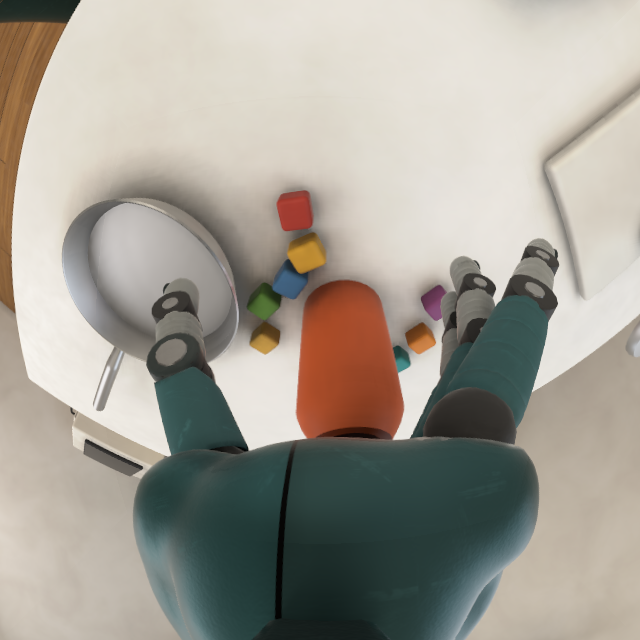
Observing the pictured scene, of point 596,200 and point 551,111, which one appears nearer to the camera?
point 551,111

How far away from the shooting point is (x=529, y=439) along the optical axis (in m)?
1.059

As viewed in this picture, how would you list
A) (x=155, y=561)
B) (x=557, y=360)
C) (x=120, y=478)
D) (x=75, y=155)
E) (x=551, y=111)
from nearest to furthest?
(x=155, y=561) < (x=551, y=111) < (x=75, y=155) < (x=557, y=360) < (x=120, y=478)

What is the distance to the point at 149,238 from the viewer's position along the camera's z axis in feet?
0.720

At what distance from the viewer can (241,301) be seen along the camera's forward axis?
276 mm

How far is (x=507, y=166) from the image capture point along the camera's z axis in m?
0.175

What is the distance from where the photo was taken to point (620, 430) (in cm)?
68.8

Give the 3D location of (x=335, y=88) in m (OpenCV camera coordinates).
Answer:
(0.011, -0.157, 0.149)

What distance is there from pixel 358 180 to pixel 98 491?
2281mm

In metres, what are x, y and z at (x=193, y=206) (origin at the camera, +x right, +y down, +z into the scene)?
(-0.105, -0.094, 0.207)

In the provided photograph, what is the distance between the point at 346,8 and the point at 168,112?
0.483ft

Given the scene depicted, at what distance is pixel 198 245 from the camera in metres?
0.227

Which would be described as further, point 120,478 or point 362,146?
point 120,478

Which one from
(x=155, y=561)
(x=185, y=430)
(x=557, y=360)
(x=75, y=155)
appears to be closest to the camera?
(x=155, y=561)

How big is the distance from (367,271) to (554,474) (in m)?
1.421

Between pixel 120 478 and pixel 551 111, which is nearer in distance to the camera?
pixel 551 111

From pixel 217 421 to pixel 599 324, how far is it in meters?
0.518

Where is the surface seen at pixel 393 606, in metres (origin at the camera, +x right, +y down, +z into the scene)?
(0.008, 0.030, 0.018)

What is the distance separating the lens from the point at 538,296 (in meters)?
0.065

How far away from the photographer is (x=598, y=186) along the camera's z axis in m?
0.152

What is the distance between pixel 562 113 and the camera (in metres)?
0.131

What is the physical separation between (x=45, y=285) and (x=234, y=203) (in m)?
0.306

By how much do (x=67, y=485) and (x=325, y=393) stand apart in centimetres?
220.4
